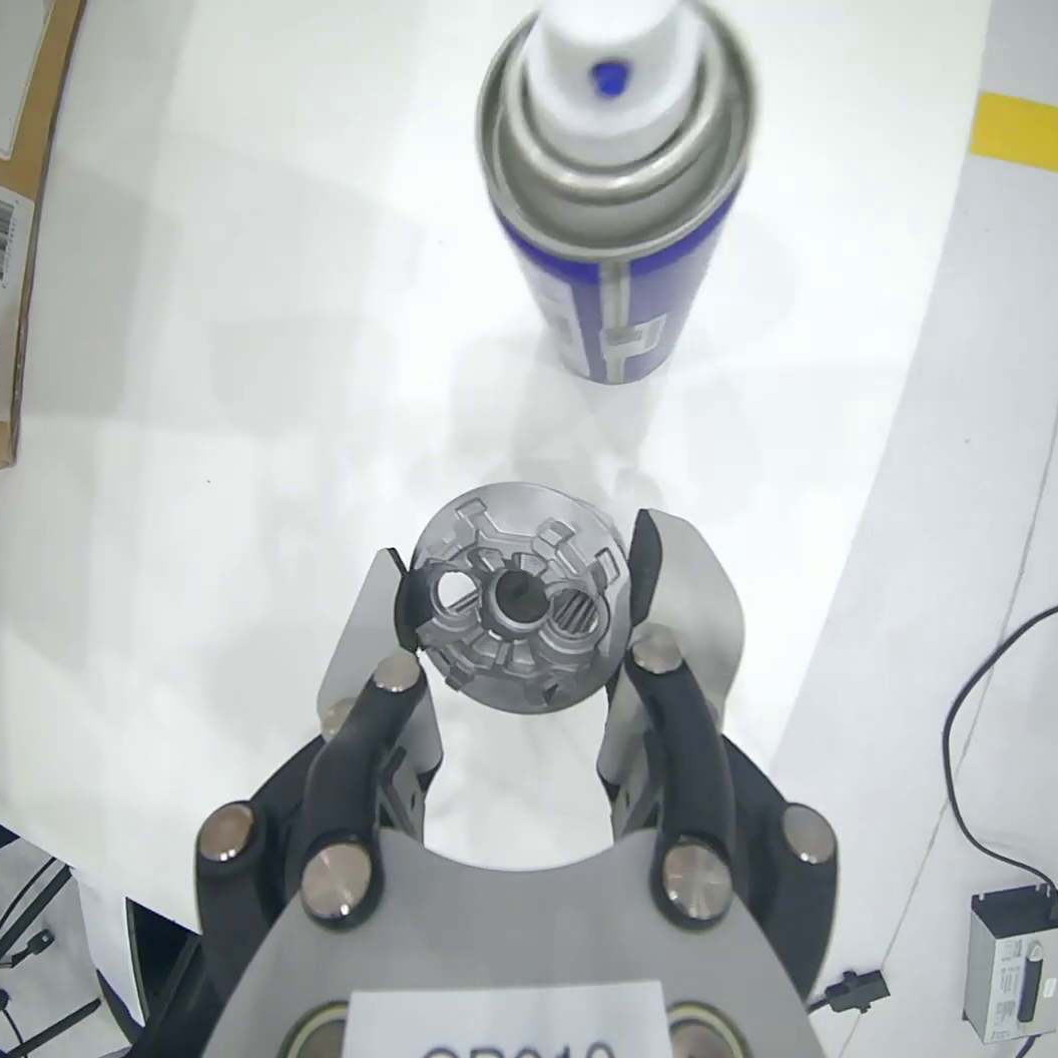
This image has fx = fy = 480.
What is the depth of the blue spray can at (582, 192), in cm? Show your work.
Actual span: about 3.8 cm
Opposite edges: (488, 192), (736, 192)
Apparent span = 736 - 488 = 248 px
Depth = focal length * actual span / apparent span = 480 * 3.8 / 248 = 7.4 cm
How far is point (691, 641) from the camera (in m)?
0.09
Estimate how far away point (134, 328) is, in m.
0.20
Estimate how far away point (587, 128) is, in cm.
6.1
